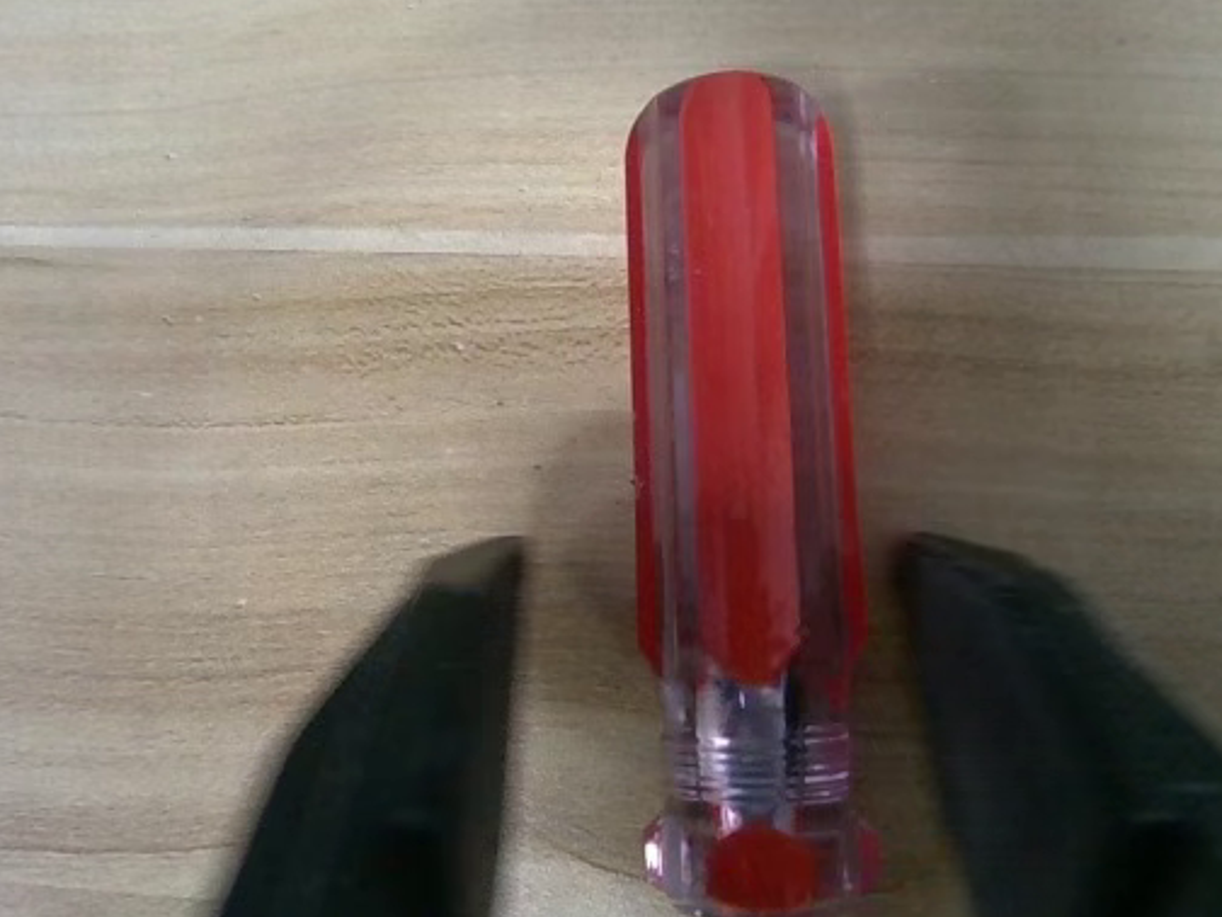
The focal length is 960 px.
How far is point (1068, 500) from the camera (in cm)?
10.8
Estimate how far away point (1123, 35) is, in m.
0.12
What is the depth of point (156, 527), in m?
0.12
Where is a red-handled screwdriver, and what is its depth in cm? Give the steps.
Position in the image: (745, 508)
Opposite edges: (635, 542), (858, 531)
Apparent size = sqrt((858 - 635)^2 + (542 - 531)^2) = 223 px
Physical size ≈ 2.3 cm
Distance = focal length * physical size / apparent size = 960 * 2.3 / 223 = 9.9 cm
